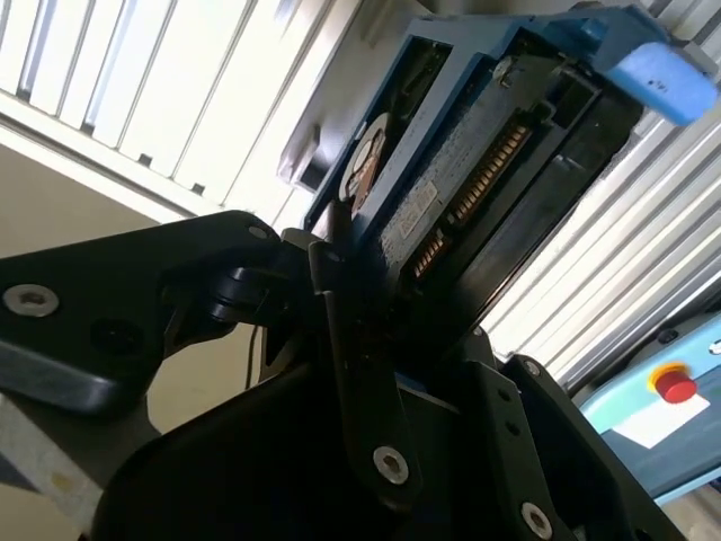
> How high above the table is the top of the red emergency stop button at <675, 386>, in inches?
2.4
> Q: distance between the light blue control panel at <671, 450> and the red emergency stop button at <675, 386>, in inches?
5.3
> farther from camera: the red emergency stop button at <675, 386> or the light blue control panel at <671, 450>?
light blue control panel
